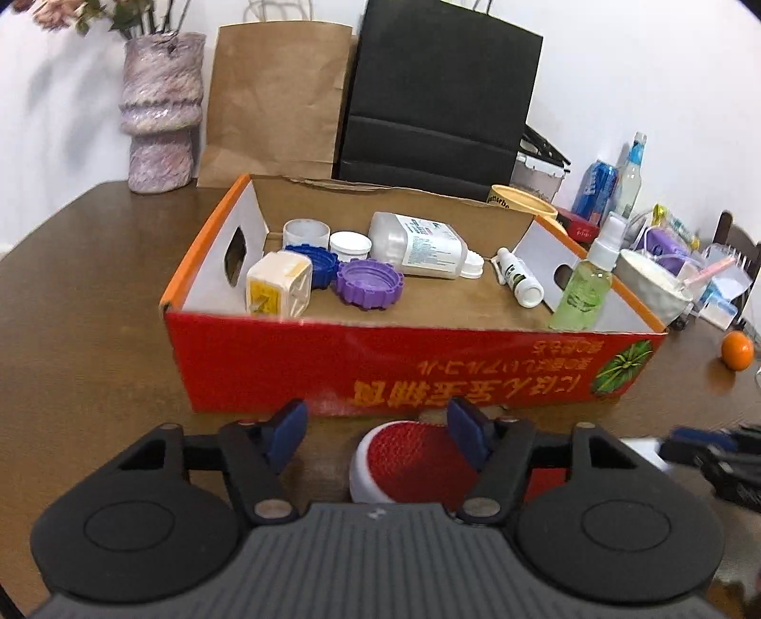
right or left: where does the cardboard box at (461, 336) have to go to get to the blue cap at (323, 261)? Left.
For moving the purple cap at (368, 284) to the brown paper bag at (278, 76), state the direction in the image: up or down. Up.
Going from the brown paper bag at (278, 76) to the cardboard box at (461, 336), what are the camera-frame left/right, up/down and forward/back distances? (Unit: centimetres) Right: 17.9 centimetres, down: 34.9 centimetres and back: 24.3 centimetres.
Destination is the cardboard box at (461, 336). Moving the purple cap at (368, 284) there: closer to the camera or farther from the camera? Closer.
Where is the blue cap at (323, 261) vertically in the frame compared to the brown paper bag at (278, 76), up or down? Down.
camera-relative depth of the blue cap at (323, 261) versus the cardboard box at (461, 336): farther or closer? Farther.
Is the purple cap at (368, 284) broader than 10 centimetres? No.
